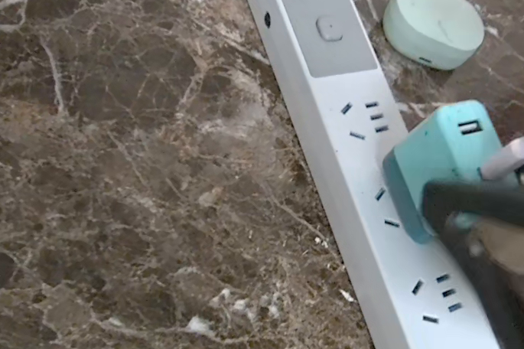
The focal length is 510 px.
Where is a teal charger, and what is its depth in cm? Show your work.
Position in the image: (450, 144)
Opposite edges: (397, 211), (484, 107)
Apparent span = √((484 - 397)² + (211 - 107)²) = 136 px
True span ≈ 5.4 cm
Depth = focal length × true span / apparent span = 510 × 5.4 / 136 = 20.2 cm
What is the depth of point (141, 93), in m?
0.241
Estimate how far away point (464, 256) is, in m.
0.183
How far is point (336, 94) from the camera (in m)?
0.243
